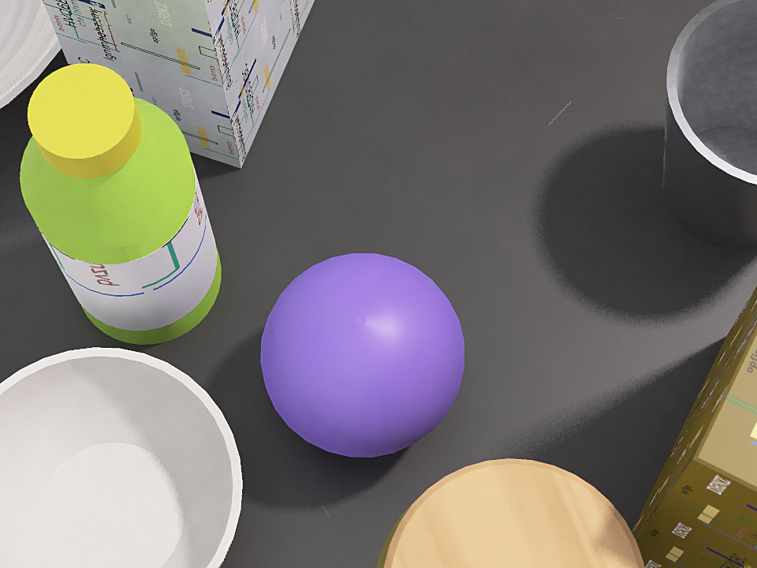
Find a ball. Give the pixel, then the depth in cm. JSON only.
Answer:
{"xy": [363, 355], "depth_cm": 47.3}

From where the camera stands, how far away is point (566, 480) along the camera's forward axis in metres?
0.40

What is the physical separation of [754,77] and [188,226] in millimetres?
207

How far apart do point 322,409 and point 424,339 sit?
38 millimetres

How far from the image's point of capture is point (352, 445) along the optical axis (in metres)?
0.49

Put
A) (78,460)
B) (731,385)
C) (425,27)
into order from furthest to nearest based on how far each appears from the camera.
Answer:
1. (425,27)
2. (78,460)
3. (731,385)

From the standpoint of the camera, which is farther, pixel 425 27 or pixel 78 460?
pixel 425 27

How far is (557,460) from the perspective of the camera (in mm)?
528

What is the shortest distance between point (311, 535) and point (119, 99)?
0.549 feet

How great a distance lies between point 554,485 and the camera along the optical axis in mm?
400

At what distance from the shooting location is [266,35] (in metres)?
0.54

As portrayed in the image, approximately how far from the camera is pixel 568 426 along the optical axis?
0.53m

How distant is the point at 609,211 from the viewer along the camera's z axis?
56.1 cm

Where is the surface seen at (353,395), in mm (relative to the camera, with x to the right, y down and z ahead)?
(-8, 34, 475)

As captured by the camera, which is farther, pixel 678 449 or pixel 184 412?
pixel 184 412

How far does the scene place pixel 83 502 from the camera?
520 mm

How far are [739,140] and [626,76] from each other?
0.159 feet

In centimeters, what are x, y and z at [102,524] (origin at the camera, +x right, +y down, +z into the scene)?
(-9.2, 8.0, 51.7)
